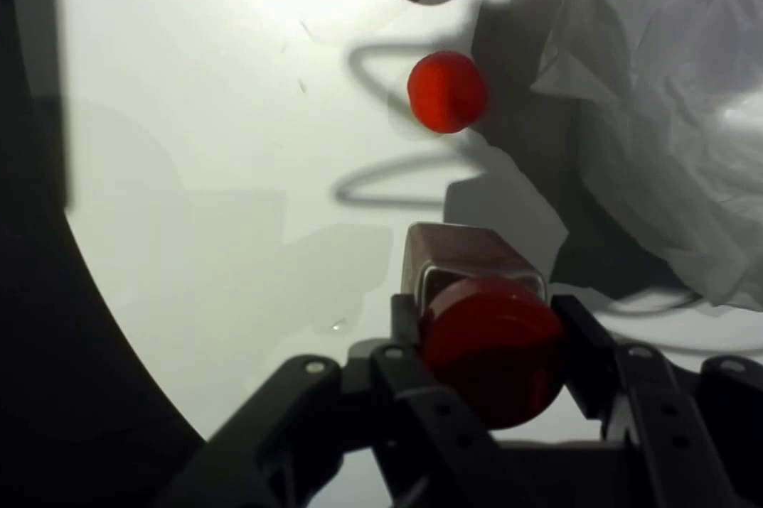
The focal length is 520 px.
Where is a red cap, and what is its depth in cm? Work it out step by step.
Location: (491, 329)
Edge pixels: (440, 292), (552, 399)
Apparent size = sqrt((552 - 440)^2 + (399 - 292)^2) = 155 px
Actual size: about 4.3 cm
Distance = focal length * actual size / apparent size = 520 * 4.3 / 155 = 14.4 cm
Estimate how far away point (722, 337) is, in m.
0.399
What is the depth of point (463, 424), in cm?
9.3
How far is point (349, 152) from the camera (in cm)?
34.6
